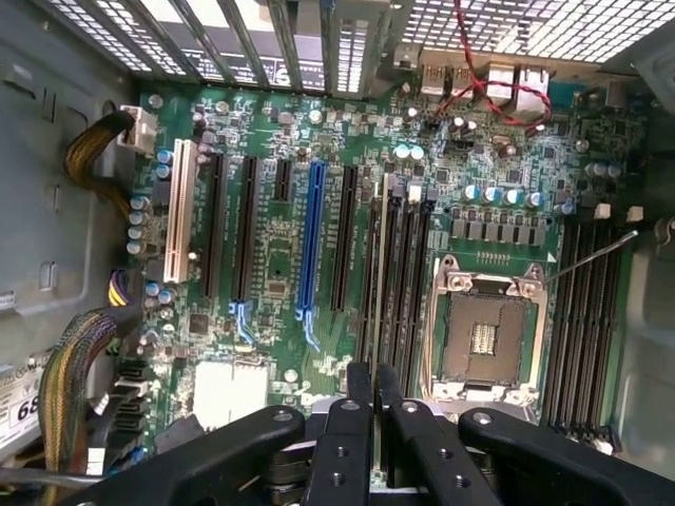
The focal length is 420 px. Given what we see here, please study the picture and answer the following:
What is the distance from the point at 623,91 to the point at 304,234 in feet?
0.67

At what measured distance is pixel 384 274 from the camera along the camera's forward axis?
25.9cm

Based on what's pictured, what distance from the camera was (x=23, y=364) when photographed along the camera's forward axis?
191 mm

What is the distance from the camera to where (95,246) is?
0.23 meters

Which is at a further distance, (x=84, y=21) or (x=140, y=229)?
(x=140, y=229)

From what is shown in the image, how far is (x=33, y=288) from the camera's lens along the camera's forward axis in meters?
0.19

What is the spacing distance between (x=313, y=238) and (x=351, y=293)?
4.3cm

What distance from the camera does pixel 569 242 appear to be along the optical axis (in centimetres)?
25.9

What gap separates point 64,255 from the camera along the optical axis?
8.33 inches

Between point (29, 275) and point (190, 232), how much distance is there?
0.293ft

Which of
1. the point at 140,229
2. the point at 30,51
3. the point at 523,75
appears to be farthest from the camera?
the point at 140,229

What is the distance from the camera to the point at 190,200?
0.831 ft

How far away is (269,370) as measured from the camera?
0.26 m

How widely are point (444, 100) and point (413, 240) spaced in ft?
0.29

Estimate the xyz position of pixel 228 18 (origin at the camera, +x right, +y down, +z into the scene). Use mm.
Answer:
(-46, -102, 175)

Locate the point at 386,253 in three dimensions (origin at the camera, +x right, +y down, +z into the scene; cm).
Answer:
(3.1, -0.3, 25.8)

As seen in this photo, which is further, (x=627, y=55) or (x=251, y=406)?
(x=251, y=406)
